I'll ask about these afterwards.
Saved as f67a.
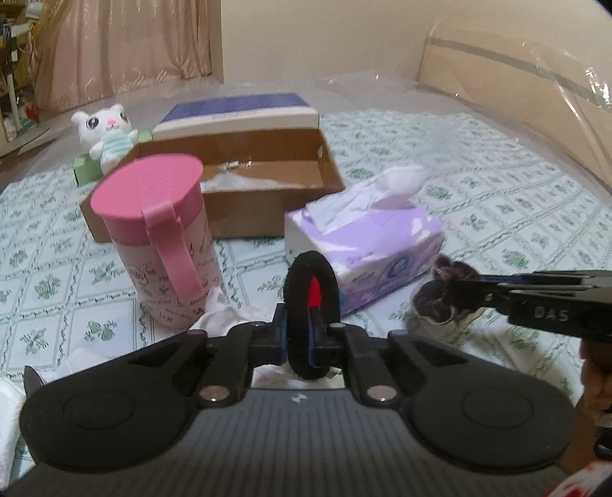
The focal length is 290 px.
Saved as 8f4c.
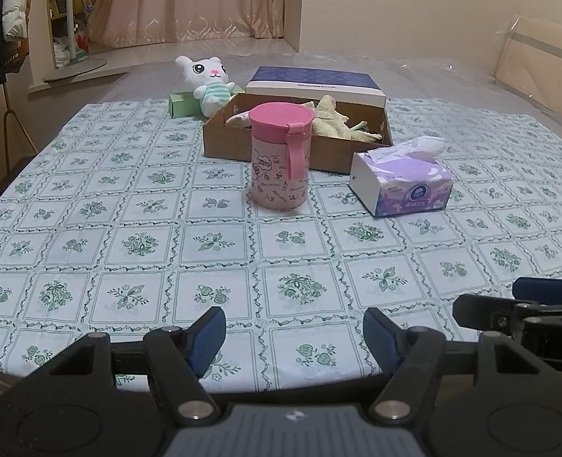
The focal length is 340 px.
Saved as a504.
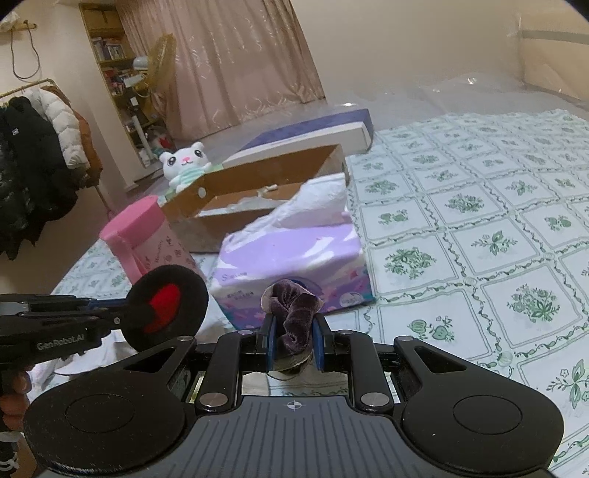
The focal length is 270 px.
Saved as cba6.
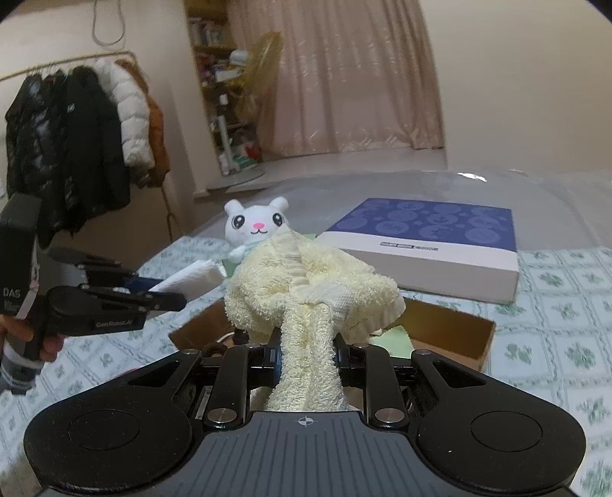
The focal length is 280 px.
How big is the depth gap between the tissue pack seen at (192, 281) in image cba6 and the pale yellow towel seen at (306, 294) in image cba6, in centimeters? 14.0 cm.
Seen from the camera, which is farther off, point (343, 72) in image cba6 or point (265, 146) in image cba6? Point (265, 146) in image cba6.
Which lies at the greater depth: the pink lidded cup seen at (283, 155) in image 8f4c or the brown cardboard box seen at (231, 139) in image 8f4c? The brown cardboard box.
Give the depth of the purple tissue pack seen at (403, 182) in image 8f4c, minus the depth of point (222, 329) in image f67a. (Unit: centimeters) 25.3 cm.
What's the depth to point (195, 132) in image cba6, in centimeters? 162.5 cm.
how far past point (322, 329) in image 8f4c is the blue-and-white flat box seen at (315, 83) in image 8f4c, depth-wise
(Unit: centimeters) 51.2 cm.
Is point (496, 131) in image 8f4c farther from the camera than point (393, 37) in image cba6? No.
